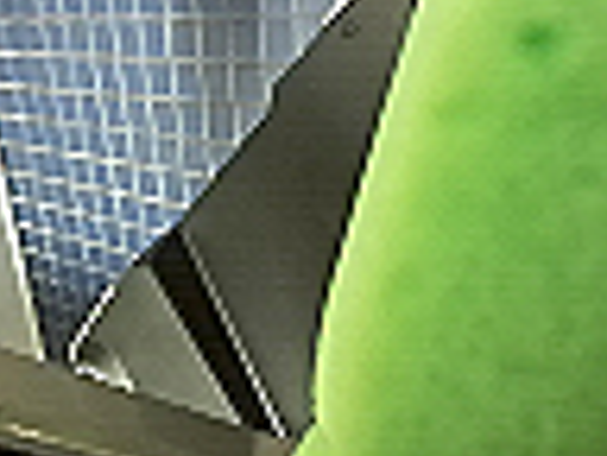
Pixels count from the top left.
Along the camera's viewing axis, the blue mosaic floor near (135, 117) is 0.862 meters out.
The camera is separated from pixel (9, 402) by 0.242 meters.
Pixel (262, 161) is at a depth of 0.426 meters.
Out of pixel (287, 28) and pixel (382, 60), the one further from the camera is pixel (287, 28).
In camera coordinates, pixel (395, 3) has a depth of 0.309 meters.
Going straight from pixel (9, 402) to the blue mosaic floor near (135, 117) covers 0.675 meters.
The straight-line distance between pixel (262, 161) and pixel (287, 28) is 0.310 meters.
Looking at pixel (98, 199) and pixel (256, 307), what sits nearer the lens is pixel (256, 307).
